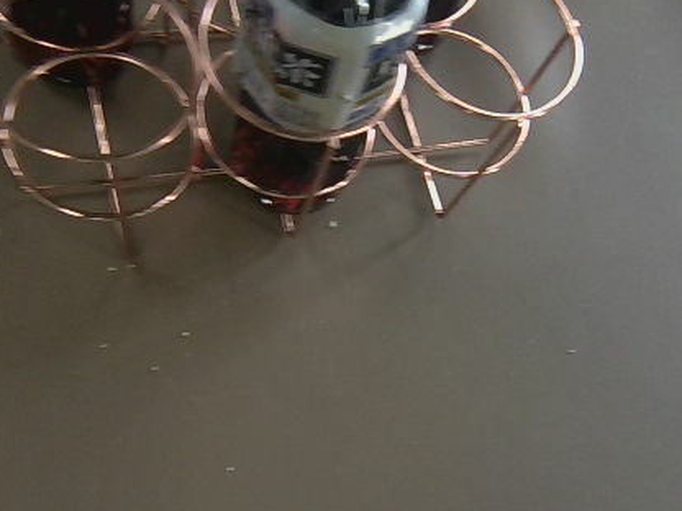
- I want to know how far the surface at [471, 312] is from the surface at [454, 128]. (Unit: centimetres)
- approx 11.5 centimetres
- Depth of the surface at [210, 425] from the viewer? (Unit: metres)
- Depth: 0.375 metres.
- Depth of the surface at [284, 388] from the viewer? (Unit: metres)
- Approximately 0.389 metres.
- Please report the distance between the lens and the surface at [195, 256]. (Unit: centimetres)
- Maybe 40.3 centimetres.
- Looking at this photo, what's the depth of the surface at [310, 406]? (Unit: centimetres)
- 38.9 centimetres or so.
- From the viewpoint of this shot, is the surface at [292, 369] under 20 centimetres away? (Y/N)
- N
